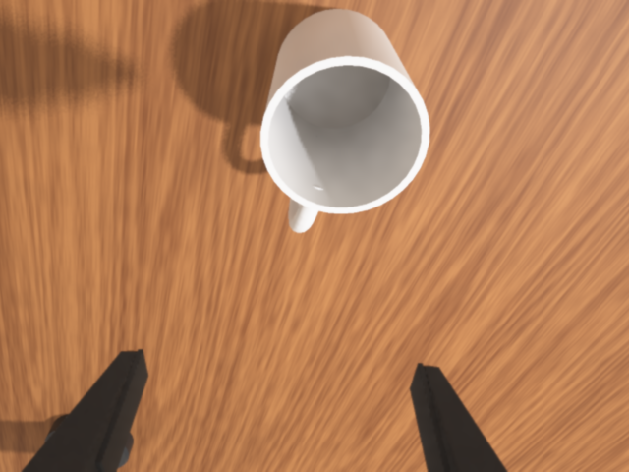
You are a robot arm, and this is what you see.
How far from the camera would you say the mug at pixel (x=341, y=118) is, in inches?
11.1 in or so.
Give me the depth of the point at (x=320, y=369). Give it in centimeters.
Its depth is about 43.2 cm.
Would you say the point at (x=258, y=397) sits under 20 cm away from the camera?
no
